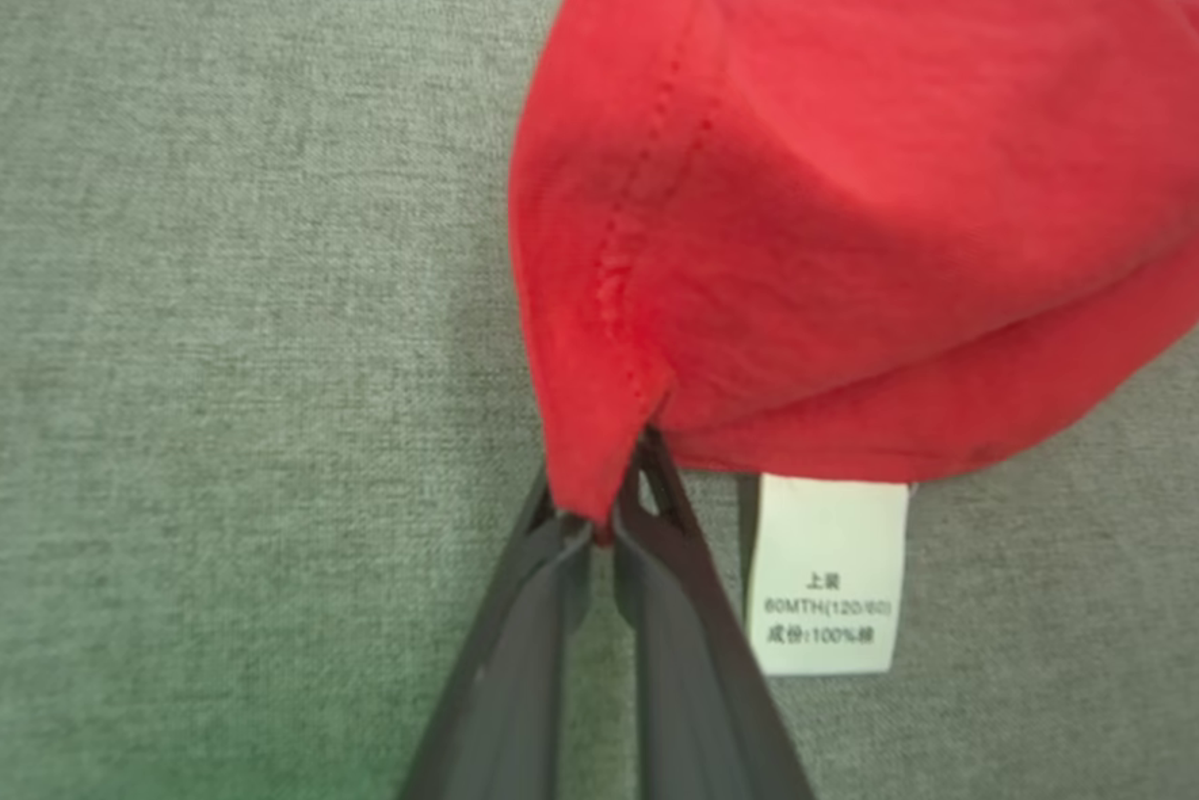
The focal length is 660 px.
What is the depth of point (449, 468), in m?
0.096
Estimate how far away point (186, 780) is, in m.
0.080
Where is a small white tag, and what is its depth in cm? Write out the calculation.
Location: (832, 525)
Edges: (818, 674), (833, 482)
Size in the image = √((833 − 818)² + (674 − 482)²) = 193 px
Real size ≈ 3.0 cm
Distance = focal length × real size ÷ size in the image = 660 × 3.0 ÷ 193 = 10.3 cm
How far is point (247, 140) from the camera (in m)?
0.114
